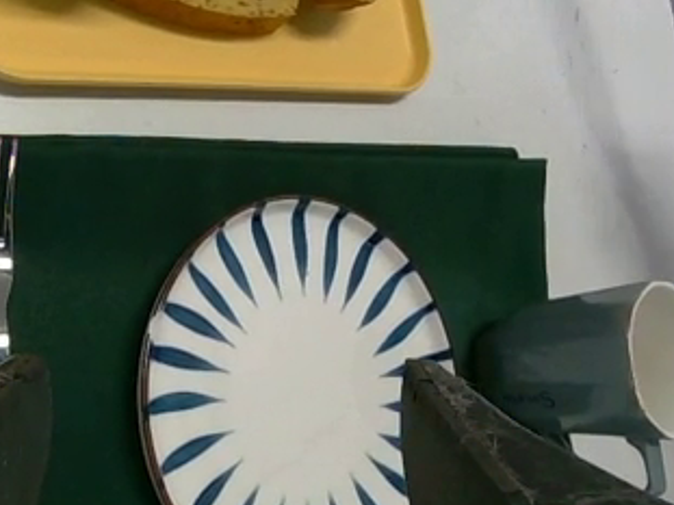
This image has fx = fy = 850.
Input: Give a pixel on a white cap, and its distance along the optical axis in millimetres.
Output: The camera can't see the white cap from here.
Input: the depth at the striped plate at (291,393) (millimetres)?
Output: Roughly 426 mm.
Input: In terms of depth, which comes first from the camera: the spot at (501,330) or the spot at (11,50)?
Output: The spot at (11,50).
